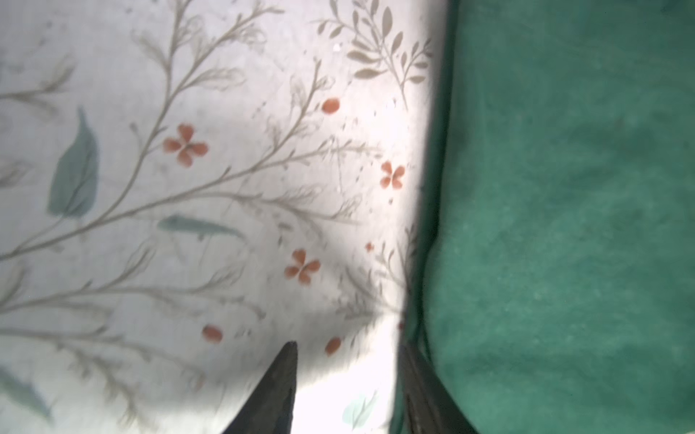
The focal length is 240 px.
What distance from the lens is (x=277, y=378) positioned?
74 millimetres

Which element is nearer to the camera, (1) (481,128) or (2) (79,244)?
(2) (79,244)

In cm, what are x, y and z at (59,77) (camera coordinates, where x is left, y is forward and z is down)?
(9.7, 8.2, -4.4)

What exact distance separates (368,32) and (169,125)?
0.09m

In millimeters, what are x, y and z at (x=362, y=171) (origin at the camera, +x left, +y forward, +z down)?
(-7, 107, -18)

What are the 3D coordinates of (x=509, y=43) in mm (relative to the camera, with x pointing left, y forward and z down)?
(-71, 107, -71)

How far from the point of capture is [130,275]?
0.293ft

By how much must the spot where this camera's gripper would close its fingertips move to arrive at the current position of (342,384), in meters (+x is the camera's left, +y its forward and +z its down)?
(0.001, 0.016, 0.020)

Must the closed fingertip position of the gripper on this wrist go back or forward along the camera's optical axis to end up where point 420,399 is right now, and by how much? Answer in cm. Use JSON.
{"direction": "back", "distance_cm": 2.3}

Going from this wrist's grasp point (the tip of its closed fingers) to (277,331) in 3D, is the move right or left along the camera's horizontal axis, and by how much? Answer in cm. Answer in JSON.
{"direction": "left", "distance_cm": 2.9}

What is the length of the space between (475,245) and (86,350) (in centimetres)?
15.7

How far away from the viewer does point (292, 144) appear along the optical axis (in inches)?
3.93

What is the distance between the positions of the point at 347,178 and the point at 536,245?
8.9 centimetres

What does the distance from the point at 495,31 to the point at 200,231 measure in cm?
14.6

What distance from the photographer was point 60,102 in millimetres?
83

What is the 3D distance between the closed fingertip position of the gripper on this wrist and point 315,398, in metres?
0.03

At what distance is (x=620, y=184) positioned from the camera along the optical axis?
4.31 inches

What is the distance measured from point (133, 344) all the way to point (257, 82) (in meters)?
0.10

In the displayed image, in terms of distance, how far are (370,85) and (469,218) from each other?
70 mm

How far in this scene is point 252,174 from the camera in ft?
0.32

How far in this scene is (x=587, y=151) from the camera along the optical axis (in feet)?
0.35

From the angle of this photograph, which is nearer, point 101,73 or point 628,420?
point 101,73

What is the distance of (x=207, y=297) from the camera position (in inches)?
3.76

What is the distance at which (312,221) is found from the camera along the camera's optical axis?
0.10 metres
